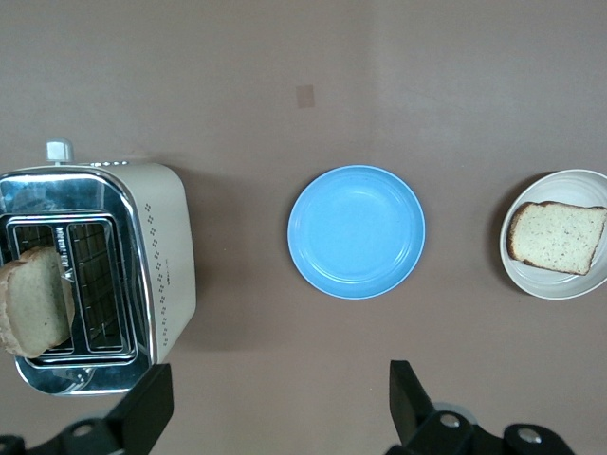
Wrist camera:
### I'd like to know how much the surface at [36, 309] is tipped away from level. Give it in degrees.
Roughly 81°

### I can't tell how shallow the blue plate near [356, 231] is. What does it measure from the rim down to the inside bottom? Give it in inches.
Roughly 0.6 inches

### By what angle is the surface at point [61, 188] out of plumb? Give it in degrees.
Roughly 88°

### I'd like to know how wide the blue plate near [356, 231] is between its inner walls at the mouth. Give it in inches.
Roughly 7.3 inches

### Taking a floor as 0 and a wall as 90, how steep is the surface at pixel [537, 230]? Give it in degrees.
Roughly 0°

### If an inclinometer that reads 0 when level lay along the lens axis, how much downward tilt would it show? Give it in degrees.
Roughly 79°

